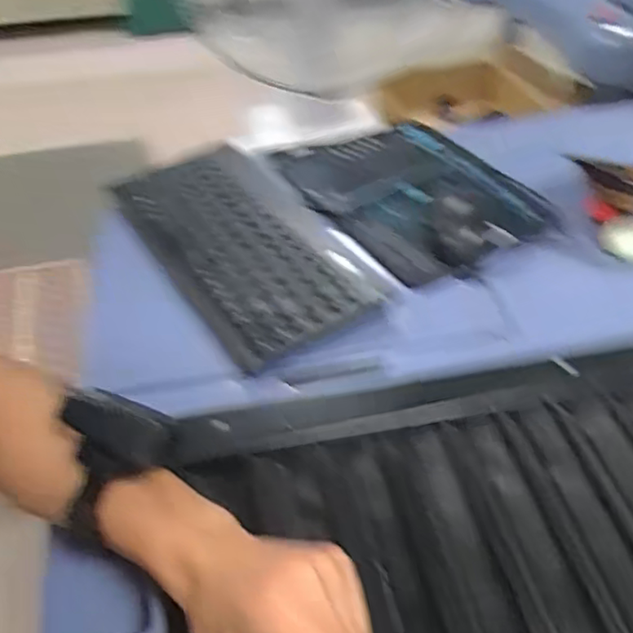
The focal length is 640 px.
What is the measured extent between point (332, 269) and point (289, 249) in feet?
0.15

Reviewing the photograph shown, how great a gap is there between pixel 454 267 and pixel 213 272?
8.93 inches

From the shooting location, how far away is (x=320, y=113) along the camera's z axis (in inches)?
45.02

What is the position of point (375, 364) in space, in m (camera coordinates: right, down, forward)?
(0.048, 0.039, 0.521)

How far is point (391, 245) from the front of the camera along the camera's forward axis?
25.11 inches

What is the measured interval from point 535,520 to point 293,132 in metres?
0.95

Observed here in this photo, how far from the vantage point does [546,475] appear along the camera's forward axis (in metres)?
0.47

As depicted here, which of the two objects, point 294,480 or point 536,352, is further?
point 536,352

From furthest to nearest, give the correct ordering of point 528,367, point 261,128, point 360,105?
point 261,128
point 360,105
point 528,367

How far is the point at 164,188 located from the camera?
2.138 ft

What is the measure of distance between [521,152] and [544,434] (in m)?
0.52

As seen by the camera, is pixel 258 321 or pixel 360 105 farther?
pixel 360 105

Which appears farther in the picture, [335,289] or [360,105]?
[360,105]

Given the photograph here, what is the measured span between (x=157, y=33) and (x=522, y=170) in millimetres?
2201

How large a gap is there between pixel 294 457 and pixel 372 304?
15.2cm

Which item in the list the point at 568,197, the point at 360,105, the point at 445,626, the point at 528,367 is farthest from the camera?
the point at 360,105

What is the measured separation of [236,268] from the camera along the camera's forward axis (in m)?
0.56

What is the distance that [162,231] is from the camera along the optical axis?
612 millimetres

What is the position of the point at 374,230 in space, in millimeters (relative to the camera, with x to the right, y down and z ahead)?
(58, -86, 646)

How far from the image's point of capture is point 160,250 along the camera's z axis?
0.60 meters

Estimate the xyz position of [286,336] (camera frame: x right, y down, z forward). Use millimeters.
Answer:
(-24, 16, 512)

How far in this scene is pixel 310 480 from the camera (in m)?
0.46

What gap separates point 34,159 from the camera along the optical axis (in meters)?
1.09
